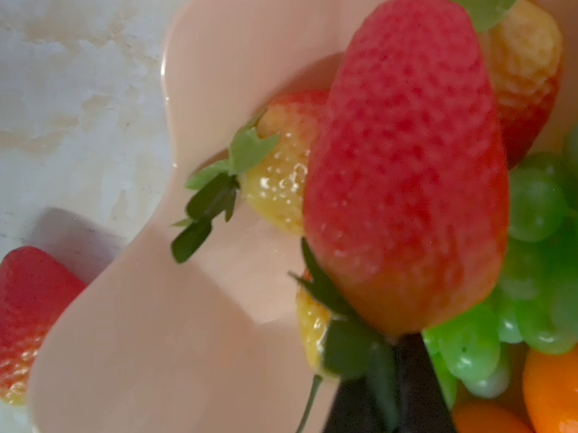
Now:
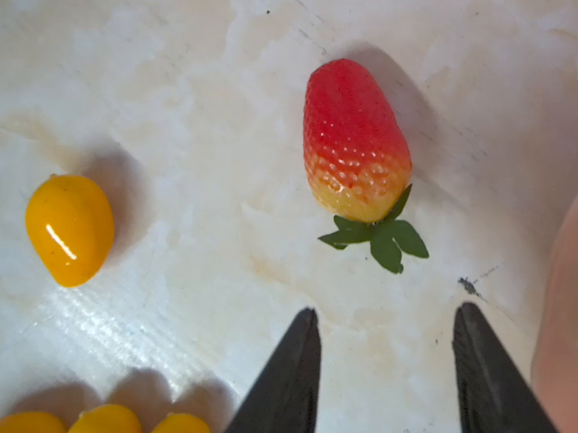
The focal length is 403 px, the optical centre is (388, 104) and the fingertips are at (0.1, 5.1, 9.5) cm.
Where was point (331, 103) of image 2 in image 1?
out of view
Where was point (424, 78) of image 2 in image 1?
[108, 213]
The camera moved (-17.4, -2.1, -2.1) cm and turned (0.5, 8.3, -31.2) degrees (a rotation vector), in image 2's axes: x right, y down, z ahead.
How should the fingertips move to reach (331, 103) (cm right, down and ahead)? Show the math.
Same point in image 1: out of view, so can't triangulate
Estimated depth ~ 15.7 cm
Right of the camera = (x - centre x) * depth / focal length = (331 - 388) * 15.7 / 403 = -2.2 cm
Down from the camera = (y - centre y) * depth / focal length = (103 - 104) * 15.7 / 403 = 0.0 cm
From the fingertips = (right, down, depth) - fingertips = (-2.2, 0.0, 15.7) - (0.1, 5.1, 9.5) = (-2.3, -5.1, 6.2) cm
Is that point where the fingertips would close? no
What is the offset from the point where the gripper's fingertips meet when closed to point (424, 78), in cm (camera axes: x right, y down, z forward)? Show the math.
Same point in image 1: (108, 213)
Lens distortion: small
Without the rotation = (108, 213) rotated by (-0.5, -8.3, 31.2) degrees = (-7, 32)
Disparity in x = -7 - 424 = -431 px
Pixels from centre = -7 - 388 = -395 px
Depth = (focal length * move right - pixels from centre * move ahead) / disparity = (403 * (-17.4) - (-395) * (-2.1)) / (-431) = (-7012.2 - 829.5) / (-431) = -7841.7 / (-431) = 18.2 cm
Right of the camera = (x - centre x) * depth / focal length = (424 - 388) * 18.2 / 403 = 1.6 cm
Down from the camera = (y - centre y) * depth / focal length = (78 - 104) * 18.2 / 403 = -1.2 cm
From the fingertips = (right, down, depth) - fingertips = (1.6, -1.2, 18.2) - (0.1, 5.1, 9.5) = (1.5, -6.3, 8.7) cm
Is that point where the fingertips would close? no
